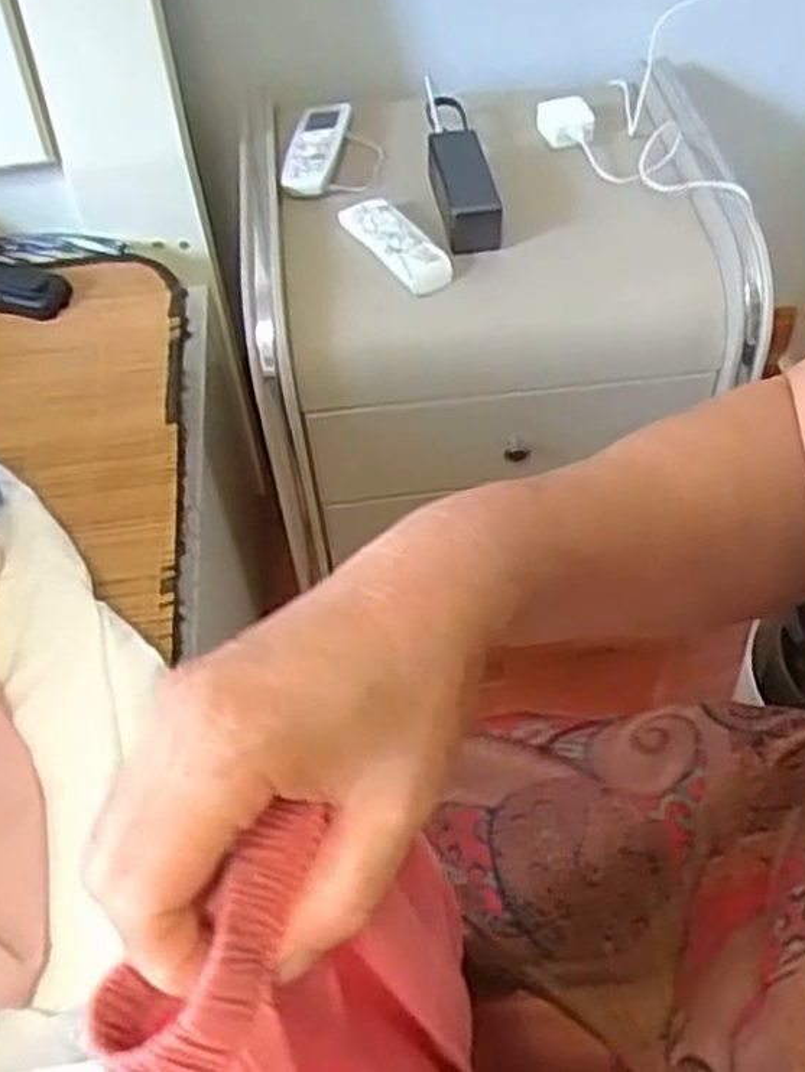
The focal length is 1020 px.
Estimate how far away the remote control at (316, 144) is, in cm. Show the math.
Edge pixels: (326, 105), (301, 198)
Actual size across the view ~ 10.0 cm
Size in the image = sqrt((326 - 301)**2 + (198 - 105)**2) = 96 px
Distance = focal length * actual size / size in the image = 1020 * 10.0 / 96 = 106.2 cm
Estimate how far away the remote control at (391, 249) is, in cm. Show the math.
Edge pixels: (354, 204), (443, 288)
Actual size across the view ~ 11.7 cm
Size in the image = sqrt((443 - 354)**2 + (288 - 204)**2) = 122 px
Distance = focal length * actual size / size in the image = 1020 * 11.7 / 122 = 97.8 cm
